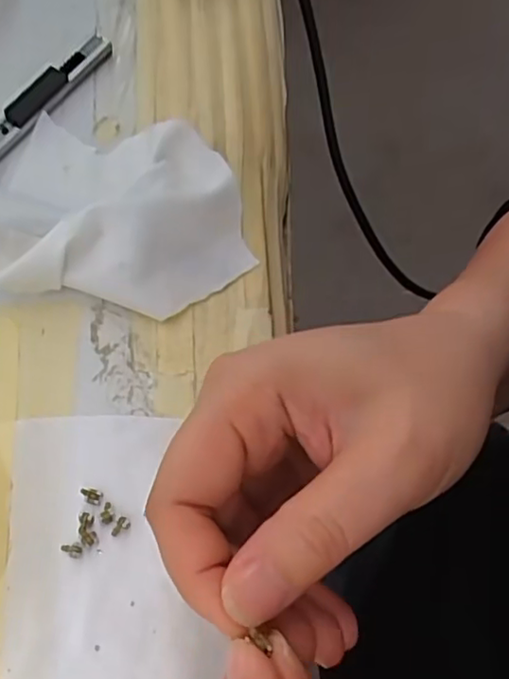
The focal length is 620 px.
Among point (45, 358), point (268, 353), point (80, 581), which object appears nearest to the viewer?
point (268, 353)

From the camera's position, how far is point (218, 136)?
0.30 m

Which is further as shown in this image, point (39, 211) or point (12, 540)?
point (39, 211)

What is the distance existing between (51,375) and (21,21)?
19.0cm

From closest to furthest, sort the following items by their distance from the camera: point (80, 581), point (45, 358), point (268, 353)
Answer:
point (268, 353), point (80, 581), point (45, 358)

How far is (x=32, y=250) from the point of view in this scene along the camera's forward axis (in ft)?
0.81

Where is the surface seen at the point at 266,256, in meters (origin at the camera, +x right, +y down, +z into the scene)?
(0.003, -0.031, 0.281)

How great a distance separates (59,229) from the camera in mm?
248

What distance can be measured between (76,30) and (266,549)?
289mm

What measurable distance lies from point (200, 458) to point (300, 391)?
3.2 cm

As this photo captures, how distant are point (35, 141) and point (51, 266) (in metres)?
0.07

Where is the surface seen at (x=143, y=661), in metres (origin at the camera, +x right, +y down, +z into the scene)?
(-0.038, 0.109, 0.192)

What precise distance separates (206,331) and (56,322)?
0.06m

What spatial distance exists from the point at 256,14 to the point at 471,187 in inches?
47.90

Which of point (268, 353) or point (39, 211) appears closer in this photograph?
point (268, 353)

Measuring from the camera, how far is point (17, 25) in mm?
338

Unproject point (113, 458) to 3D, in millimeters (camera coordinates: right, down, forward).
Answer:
(-54, 45, 227)

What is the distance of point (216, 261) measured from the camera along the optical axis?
10.62 inches

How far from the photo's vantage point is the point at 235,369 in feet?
0.56

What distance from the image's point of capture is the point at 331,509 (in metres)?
0.15

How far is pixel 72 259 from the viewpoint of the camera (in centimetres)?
25.2

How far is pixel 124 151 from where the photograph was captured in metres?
0.30
